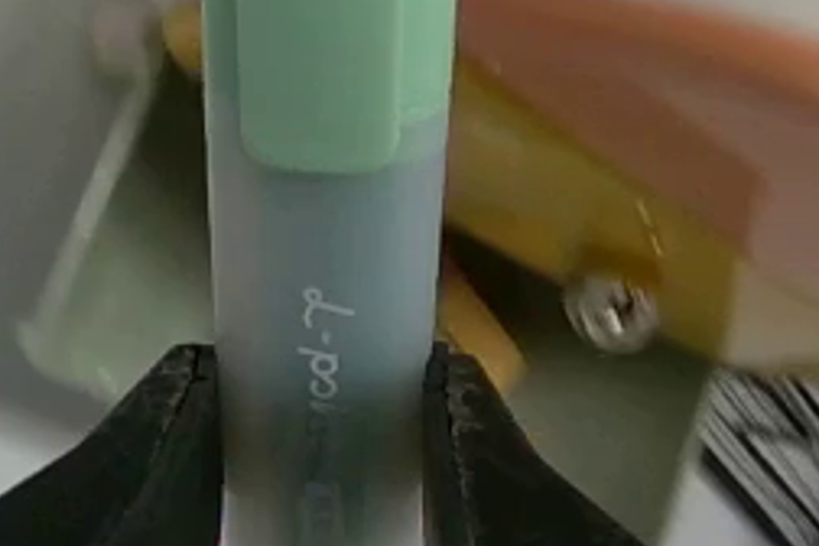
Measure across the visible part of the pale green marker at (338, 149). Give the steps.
Actual size ≈ 2.3 cm
Opposite edges: (209, 149), (443, 149)
Size in the image = 443 − 209 = 234 px
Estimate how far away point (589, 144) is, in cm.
22.7
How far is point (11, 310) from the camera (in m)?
0.351
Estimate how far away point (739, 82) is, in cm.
18.7
